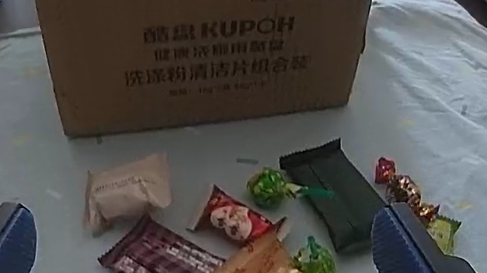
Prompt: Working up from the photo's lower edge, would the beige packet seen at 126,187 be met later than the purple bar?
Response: Yes.

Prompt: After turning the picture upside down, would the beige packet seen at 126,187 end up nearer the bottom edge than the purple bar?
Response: Yes.

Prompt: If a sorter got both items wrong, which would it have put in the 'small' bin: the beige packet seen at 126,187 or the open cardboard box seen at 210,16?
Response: The open cardboard box.

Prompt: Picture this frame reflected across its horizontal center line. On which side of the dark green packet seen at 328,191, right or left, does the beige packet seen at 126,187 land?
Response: Left.

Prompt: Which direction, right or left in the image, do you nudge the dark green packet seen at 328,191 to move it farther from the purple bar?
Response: Right.

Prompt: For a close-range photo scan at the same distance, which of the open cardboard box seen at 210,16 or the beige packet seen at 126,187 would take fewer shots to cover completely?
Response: The beige packet.

